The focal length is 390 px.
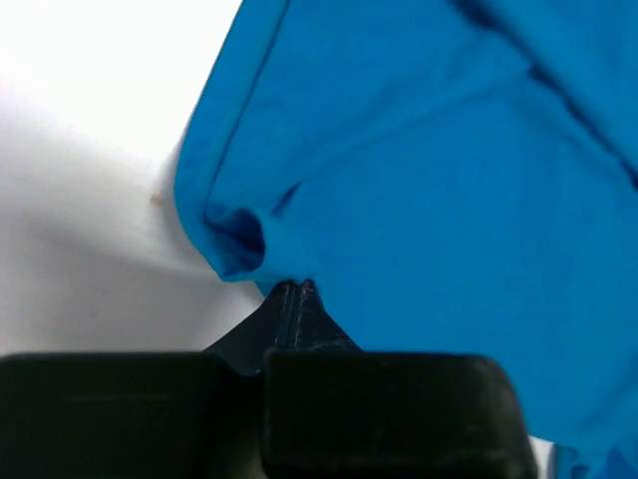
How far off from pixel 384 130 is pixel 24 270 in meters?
0.165

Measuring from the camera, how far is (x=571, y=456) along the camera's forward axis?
33.0 centimetres

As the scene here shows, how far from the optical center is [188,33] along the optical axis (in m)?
0.152

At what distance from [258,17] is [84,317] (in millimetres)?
143

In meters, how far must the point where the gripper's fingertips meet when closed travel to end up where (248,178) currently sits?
0.054

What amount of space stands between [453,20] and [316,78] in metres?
0.081

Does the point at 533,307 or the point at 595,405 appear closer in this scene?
the point at 533,307

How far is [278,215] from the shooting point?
0.184 m

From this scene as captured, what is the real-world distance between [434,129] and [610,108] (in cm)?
12.4

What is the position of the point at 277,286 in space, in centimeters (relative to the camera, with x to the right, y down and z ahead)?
(-1.1, 1.5, 13.3)

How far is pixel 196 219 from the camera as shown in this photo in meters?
0.163

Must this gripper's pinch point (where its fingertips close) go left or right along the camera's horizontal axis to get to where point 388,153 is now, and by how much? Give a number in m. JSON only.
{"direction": "right", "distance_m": 0.045}

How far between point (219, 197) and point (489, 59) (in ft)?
0.512

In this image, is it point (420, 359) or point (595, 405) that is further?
point (595, 405)

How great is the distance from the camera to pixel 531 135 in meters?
0.234

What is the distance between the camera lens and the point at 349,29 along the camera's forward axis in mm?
175

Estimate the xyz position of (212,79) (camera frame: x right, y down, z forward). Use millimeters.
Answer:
(-40, -66, 158)

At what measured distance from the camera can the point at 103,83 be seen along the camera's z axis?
0.145 metres

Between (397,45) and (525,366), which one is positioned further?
(525,366)

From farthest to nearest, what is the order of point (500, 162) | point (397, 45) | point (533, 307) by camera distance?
point (533, 307), point (500, 162), point (397, 45)

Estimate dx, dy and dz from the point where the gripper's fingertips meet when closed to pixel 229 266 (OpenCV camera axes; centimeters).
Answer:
(-2.9, -0.7, 1.4)

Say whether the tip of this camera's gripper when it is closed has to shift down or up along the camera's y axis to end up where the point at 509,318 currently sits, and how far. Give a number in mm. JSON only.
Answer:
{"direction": "down", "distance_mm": 34}

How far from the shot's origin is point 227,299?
0.610 feet

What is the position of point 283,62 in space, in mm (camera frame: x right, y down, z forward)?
(-12, -78, 168)

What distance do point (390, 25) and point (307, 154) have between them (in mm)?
72

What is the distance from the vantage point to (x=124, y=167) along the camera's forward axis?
15.5 cm

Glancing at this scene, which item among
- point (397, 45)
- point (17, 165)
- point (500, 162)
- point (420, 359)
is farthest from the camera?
point (500, 162)
